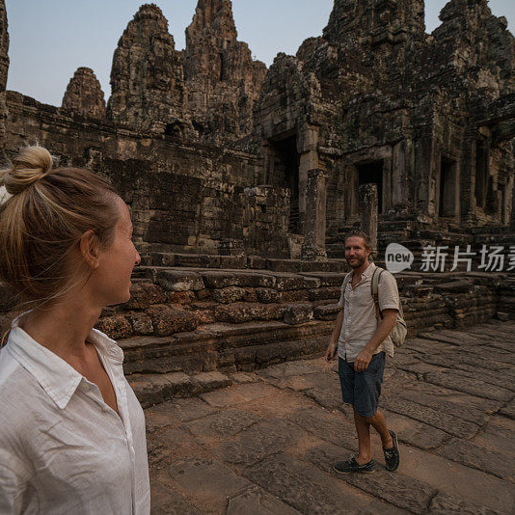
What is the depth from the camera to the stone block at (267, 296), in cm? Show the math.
Edge pixels: (256, 295), (280, 295)
Actual span parallel to the image plane ≈ 36.1 cm
Apparent span = 280 − 256 = 24 px
Focal length ≈ 360 px
Depth = focal length × actual span / apparent span = 360 × 36.1 / 24 = 541.5 cm
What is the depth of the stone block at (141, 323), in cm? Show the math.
Edge pixels: (130, 322), (152, 322)
Actual span parallel to the image plane ≈ 24.5 cm
Apparent span = 152 − 130 = 22 px
Depth = focal length × actual span / apparent span = 360 × 24.5 / 22 = 400.9 cm
